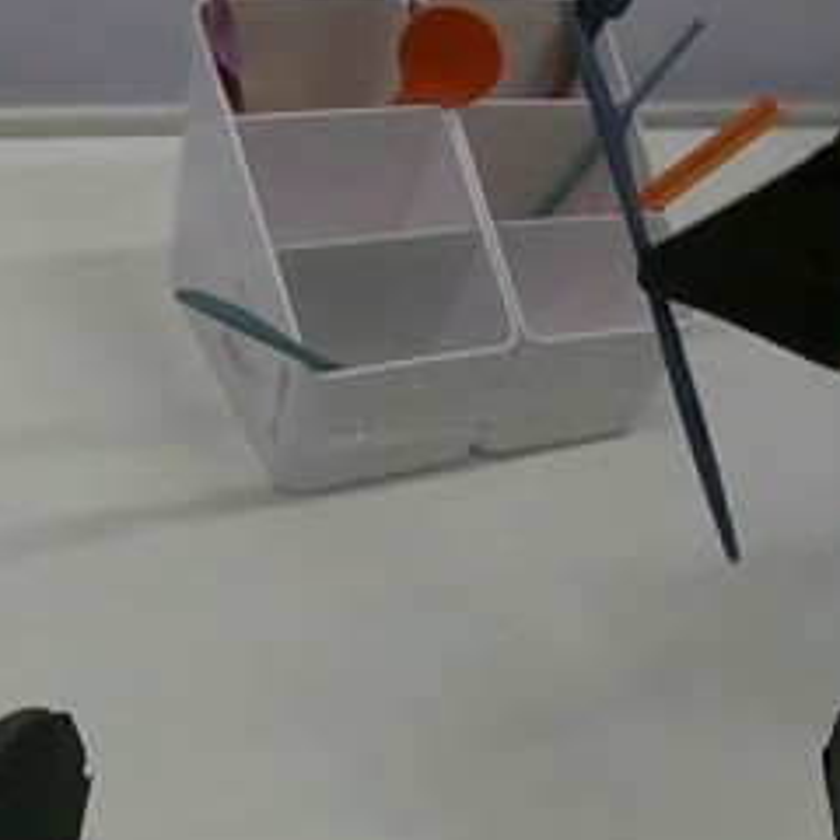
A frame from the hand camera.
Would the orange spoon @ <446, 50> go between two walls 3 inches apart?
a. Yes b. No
a.
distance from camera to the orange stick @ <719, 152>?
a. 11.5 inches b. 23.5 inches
b.
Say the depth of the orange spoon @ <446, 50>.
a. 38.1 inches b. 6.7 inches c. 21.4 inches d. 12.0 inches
c.
